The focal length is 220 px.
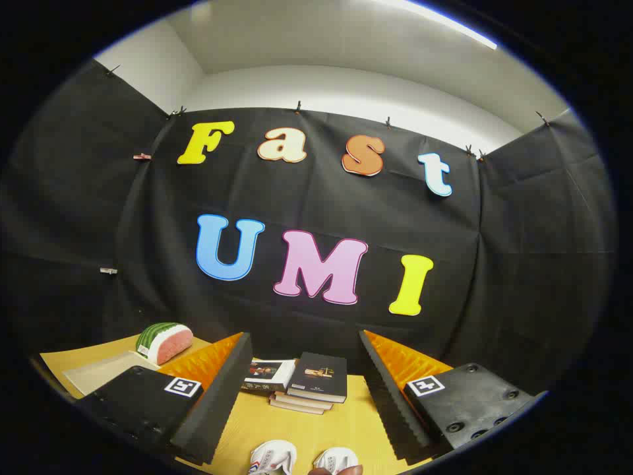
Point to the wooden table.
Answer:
(302, 429)

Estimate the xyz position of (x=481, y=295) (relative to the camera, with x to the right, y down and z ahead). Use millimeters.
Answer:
(820, 314, 806)

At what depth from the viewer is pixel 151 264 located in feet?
2.795

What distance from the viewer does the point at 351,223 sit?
2.969ft

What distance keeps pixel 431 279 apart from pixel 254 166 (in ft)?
3.340

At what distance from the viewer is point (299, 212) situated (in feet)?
2.992

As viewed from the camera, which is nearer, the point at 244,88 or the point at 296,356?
the point at 296,356

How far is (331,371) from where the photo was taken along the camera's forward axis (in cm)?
53.2

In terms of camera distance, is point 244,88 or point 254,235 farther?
point 244,88

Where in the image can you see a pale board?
[98,376]

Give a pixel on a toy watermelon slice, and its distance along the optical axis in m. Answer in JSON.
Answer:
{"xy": [164, 342], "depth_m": 0.502}

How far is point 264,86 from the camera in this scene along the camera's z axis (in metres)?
1.080

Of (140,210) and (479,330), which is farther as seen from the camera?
(140,210)

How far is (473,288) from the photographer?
2.781 ft

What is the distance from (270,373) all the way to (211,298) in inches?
19.66

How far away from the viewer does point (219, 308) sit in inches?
32.64

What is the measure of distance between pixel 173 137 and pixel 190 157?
29.6cm

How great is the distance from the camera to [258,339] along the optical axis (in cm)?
80.2

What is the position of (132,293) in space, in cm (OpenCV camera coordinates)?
(-98.5, 33.1, 81.1)

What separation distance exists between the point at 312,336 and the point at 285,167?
86.2cm
